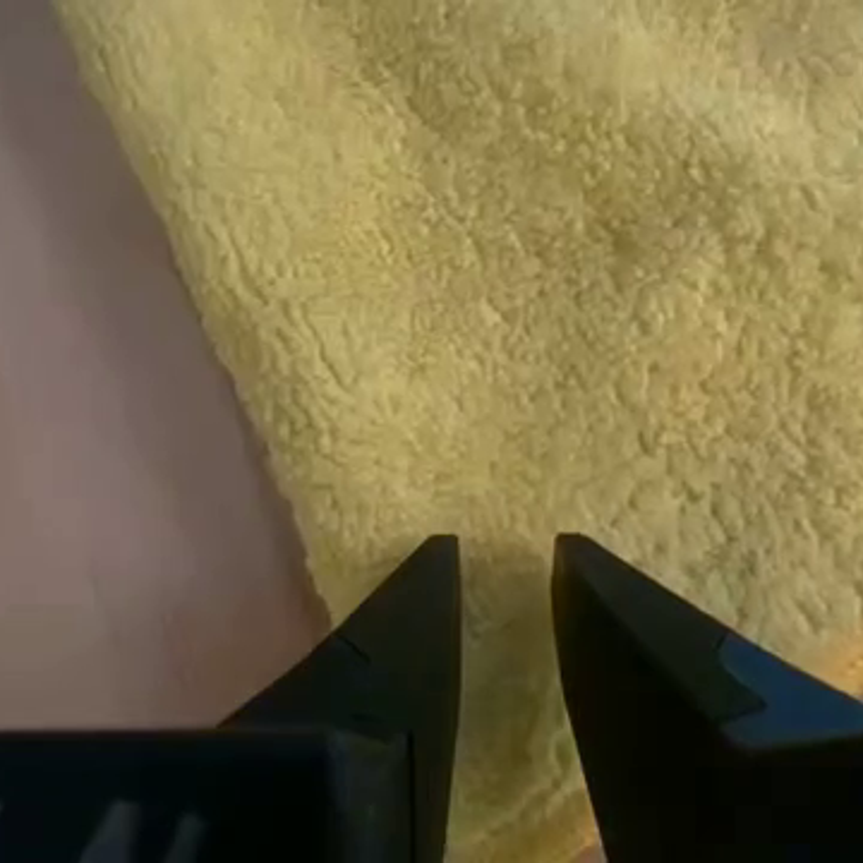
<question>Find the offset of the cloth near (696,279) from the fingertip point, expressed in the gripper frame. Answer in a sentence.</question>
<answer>Relative to the jaws and in their own frame, the cloth is 3.0 cm to the right, 3.6 cm up and 2.5 cm forward.</answer>
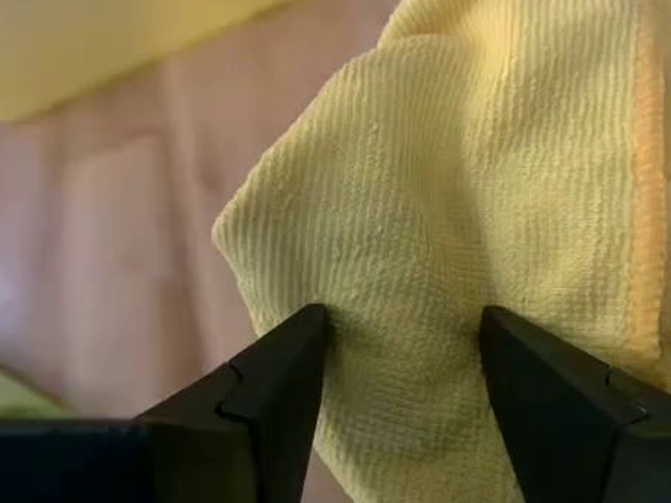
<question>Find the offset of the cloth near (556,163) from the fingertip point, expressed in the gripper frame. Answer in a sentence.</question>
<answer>Relative to the jaws and in their own frame, the cloth near (556,163) is 3.2 cm to the right, 3.7 cm up and 1.1 cm forward.</answer>
